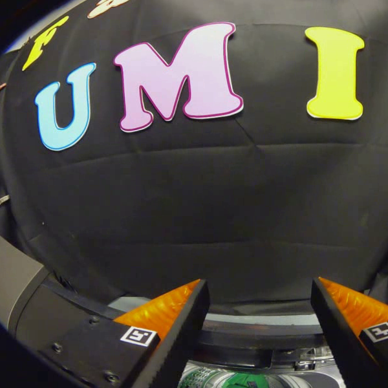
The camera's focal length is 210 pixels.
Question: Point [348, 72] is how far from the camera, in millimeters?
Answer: 342 millimeters.

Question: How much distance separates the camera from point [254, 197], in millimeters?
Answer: 592 millimeters.

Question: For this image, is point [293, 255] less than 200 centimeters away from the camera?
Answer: Yes.

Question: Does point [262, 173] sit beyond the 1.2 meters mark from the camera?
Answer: No.

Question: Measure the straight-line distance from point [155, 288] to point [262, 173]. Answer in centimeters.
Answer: 84 centimeters.

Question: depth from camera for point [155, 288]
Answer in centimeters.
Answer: 95 centimeters.

